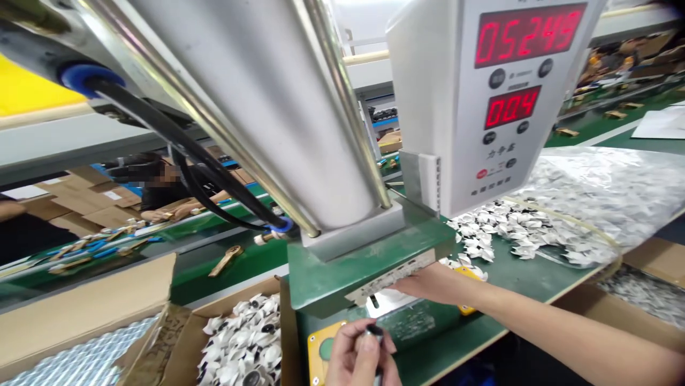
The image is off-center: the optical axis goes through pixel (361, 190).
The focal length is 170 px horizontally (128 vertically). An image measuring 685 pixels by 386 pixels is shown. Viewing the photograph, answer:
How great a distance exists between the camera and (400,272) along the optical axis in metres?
0.118

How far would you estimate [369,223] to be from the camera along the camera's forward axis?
0.387ft

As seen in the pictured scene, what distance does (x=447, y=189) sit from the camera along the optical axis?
11.6 centimetres

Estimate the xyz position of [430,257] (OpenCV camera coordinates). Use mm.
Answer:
(50, 65, 123)

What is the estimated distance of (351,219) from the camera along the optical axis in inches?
4.72

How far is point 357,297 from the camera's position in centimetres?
10.9

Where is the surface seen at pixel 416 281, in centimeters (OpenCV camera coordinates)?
(6.4, 14.2, 19.7)

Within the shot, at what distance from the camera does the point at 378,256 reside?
0.115 m

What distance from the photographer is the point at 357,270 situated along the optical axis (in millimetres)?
109

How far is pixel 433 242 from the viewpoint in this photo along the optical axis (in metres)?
0.117

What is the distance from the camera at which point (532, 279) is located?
0.308 metres
